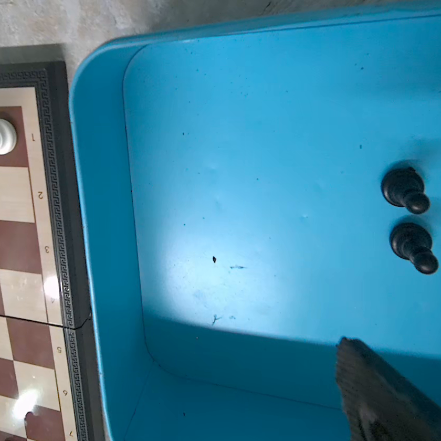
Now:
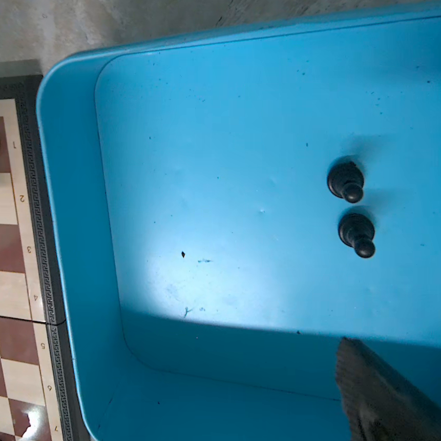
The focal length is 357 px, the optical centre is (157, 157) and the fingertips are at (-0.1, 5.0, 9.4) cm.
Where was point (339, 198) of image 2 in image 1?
[398, 207]
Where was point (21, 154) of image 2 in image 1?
[41, 147]
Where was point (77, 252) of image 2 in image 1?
[104, 253]
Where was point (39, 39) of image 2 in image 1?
[62, 22]
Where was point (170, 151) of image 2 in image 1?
[205, 149]
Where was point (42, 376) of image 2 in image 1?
[57, 380]
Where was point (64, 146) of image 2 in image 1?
[96, 142]
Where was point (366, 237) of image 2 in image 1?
[426, 251]
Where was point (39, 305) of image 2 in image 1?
[56, 308]
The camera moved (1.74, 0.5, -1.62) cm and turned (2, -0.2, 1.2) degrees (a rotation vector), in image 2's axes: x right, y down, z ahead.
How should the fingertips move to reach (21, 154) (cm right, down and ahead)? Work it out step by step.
In image 1: (41, 147)
Lens distortion: small
Corrected for the turn = (41, 147) rotated by (-2, 0.2, -1.2) degrees = (42, 162)
Parallax in x = 42 - 21 = 21 px
Pixels from centre = 42 - 157 = -115 px
Depth = (focal length × move right - pixels from centre × move ahead) / parallax = (357 × 1.74 - (-115) × (-1.62)) / 21 = (621.18 - 186.3) / 21 = 434.88 / 21 = 20.7 cm
Right of the camera = (x - centre x) × depth / focal length = (21 - 157) × 20.7 / 357 = -7.9 cm
Down from the camera = (y - centre y) × depth / focal length = (154 - 157) × 20.7 / 357 = -0.2 cm
Offset = (right, down, depth) - fingertips = (-7.9, -0.2, 20.7) - (-0.1, 5.0, 9.4) = (-7.8, -5.2, 11.3) cm
Is that point where the fingertips would close? no
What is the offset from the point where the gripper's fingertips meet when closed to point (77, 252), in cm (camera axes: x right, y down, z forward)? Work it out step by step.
In image 1: (104, 253)
Lens distortion: small
Corrected for the turn = (104, 253) rotated by (-2, 0.2, -1.2) degrees = (107, 268)
Parallax in x = 107 - 77 = 30 px
Pixels from centre = 107 - 157 = -50 px
Depth = (focal length × move right - pixels from centre × move ahead) / parallax = (357 × 1.74 - (-50) × (-1.62)) / 30 = (621.18 - 81) / 30 = 540.18 / 30 = 18.0 cm
Right of the camera ≈ -4.0 cm
Down from the camera ≈ 4.5 cm
Offset = (right, down, depth) - fingertips = (-4.0, 4.5, 18.0) - (-0.1, 5.0, 9.4) = (-3.9, -0.5, 8.6) cm
Is that point where the fingertips would close? no
